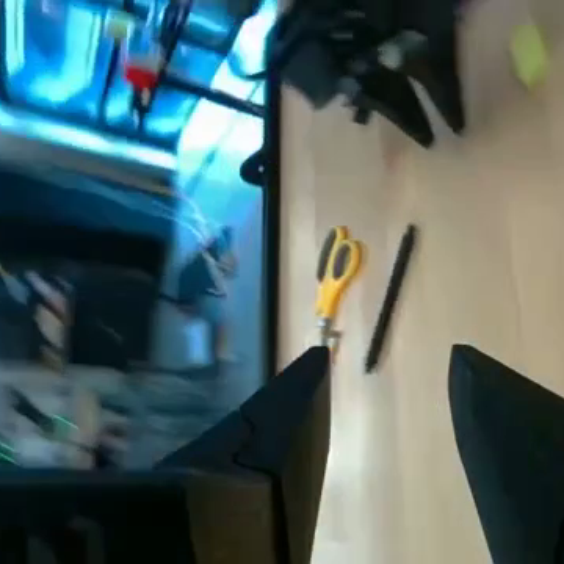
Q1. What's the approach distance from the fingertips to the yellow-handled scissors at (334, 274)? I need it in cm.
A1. 42.7cm.

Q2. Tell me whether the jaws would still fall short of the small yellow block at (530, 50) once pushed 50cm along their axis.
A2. no

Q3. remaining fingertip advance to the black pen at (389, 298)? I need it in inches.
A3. 13.3in.

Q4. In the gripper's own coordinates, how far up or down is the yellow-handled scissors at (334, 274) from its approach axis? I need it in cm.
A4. The gripper should go 12.1cm down.

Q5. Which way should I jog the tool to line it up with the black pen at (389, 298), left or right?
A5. My answer: right.

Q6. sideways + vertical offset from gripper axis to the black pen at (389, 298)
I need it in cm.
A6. Go 4.1cm right and 11.3cm down.

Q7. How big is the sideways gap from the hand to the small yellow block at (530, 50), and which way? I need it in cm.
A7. 13.6cm right, roughly.

